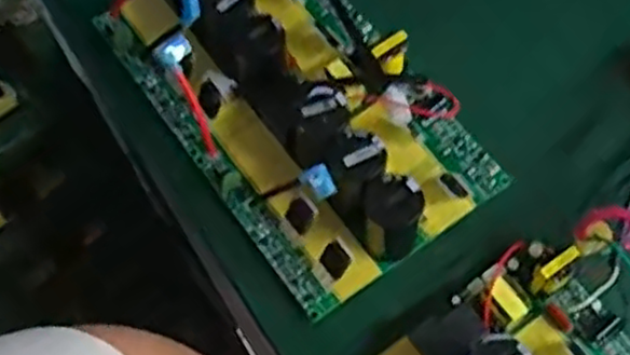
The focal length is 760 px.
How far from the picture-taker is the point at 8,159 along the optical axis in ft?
1.880

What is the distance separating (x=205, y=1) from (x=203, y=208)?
0.124 m

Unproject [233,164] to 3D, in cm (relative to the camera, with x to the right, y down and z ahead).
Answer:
(-4.7, -0.7, 44.3)

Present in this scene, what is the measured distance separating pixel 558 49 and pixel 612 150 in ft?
0.932

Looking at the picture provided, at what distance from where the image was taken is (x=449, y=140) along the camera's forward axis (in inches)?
17.45

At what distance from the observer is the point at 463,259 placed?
1.385 ft

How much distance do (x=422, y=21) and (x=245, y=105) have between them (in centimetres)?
27.6

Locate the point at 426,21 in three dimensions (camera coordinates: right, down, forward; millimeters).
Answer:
(98, -135, 674)

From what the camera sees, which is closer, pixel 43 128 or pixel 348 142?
pixel 348 142

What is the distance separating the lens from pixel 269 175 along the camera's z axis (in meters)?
0.435

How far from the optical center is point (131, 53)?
476 millimetres

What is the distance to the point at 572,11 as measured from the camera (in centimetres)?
69.3

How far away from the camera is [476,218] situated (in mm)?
430

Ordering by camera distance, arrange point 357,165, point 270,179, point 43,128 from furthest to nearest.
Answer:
point 43,128, point 270,179, point 357,165

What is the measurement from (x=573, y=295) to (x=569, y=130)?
106 mm

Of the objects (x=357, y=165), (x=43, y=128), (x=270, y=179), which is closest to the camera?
(x=357, y=165)

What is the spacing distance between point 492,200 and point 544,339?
8.5cm

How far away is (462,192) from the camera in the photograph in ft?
1.368

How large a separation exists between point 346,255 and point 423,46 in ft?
1.112

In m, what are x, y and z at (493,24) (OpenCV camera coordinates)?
(0.160, -0.136, 0.688)

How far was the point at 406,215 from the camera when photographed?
38.0 cm
